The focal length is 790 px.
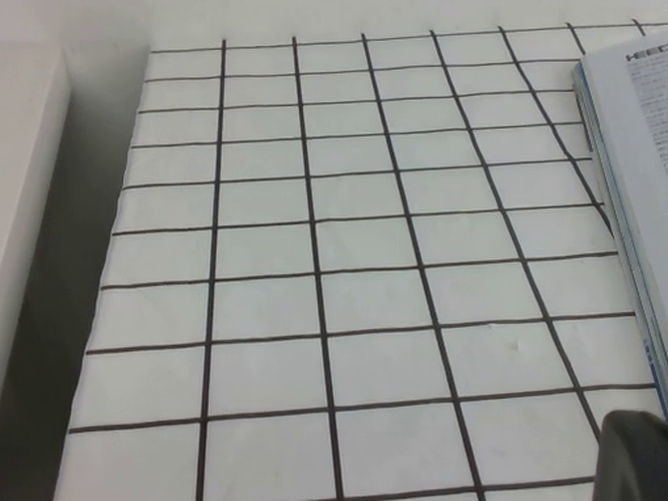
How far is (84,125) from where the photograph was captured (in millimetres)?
583

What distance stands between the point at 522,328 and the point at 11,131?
12.27 inches

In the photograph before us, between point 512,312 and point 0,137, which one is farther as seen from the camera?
point 0,137

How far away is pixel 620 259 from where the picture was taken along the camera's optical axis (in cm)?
38.6

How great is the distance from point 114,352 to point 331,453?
0.105 m

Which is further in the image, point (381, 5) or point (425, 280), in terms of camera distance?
point (381, 5)

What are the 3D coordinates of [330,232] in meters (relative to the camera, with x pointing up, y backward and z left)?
(0.009, -0.401, 0.002)

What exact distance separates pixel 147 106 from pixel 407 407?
277 mm

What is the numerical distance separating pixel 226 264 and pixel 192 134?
122mm

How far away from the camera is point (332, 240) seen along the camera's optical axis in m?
0.396

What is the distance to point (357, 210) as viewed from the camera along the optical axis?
16.36 inches

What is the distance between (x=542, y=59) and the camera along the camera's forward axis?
1.796 feet

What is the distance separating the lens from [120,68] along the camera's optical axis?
0.561 metres

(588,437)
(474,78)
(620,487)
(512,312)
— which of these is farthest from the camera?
(474,78)

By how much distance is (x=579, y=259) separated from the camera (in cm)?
38.5

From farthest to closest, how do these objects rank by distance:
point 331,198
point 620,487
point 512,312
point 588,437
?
point 331,198, point 512,312, point 588,437, point 620,487

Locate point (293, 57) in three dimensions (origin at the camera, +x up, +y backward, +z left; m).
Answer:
(0.133, -0.550, 0.028)

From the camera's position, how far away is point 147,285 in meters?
0.370

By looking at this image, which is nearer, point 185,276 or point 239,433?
point 239,433

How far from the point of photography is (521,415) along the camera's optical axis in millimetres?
311

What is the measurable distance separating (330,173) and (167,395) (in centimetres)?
17.1

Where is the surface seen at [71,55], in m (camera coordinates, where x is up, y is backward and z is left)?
(0.133, -0.551, 0.179)

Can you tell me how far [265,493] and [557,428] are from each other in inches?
4.52
